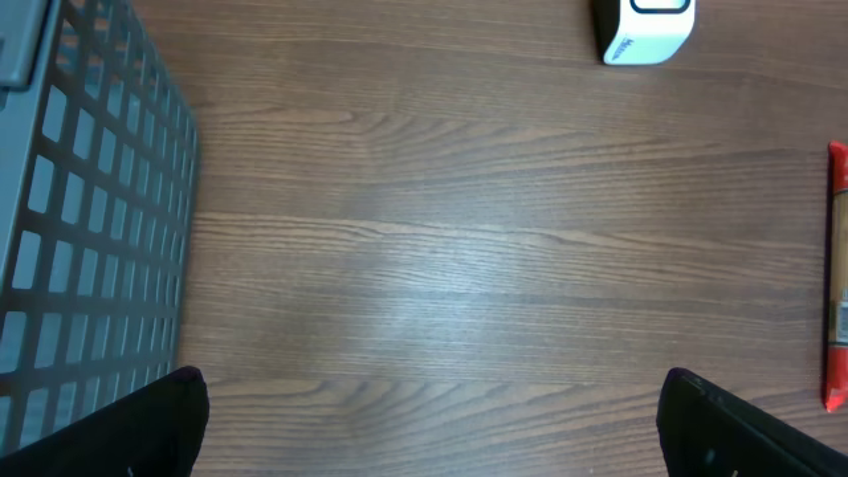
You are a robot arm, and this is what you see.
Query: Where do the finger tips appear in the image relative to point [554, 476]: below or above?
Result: Above
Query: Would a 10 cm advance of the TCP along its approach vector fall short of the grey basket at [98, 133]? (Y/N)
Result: Y
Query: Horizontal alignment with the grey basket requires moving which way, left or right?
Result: Left
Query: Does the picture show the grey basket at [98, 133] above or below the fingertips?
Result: Above
